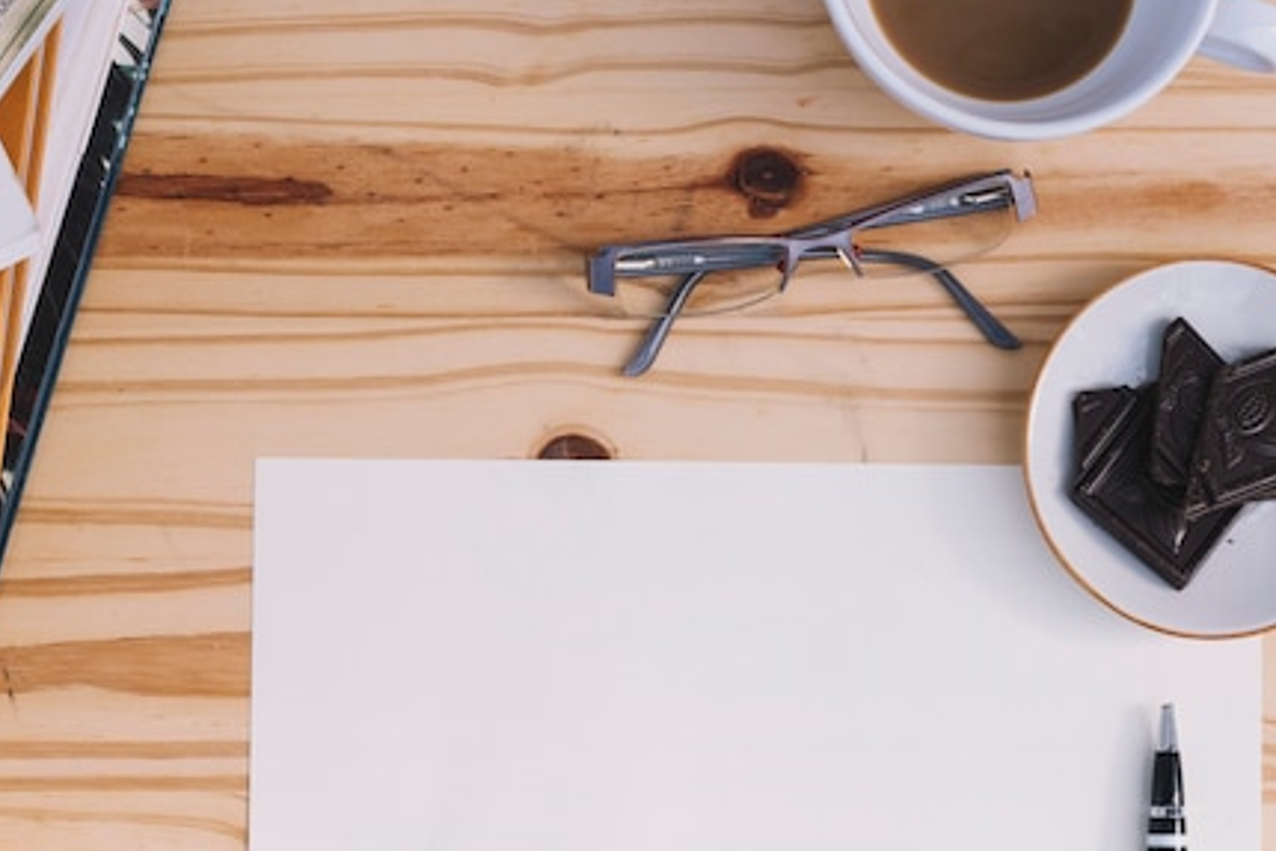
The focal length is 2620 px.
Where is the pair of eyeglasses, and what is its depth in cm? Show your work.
Pixel: (844, 241)
Edge pixels: (589, 289), (1034, 212)
Apparent size = sqrt((1034 - 589)^2 + (289 - 212)^2) = 452 px
Real size ≈ 13.3 cm
Depth = focal length * real size / apparent size = 2620 * 13.3 / 452 = 77.1 cm
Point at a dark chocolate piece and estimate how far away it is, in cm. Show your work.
Pixel: (1143, 502)
Edge pixels: (1093, 404), (1194, 570)
Apparent size = sqrt((1194 - 1093)^2 + (570 - 404)^2) = 194 px
Real size ≈ 5.6 cm
Depth = focal length * real size / apparent size = 2620 * 5.6 / 194 = 75.6 cm
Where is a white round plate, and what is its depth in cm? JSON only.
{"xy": [1265, 532], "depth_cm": 76.4}
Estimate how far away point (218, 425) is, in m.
0.784
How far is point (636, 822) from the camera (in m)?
0.788
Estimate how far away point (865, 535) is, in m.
0.783
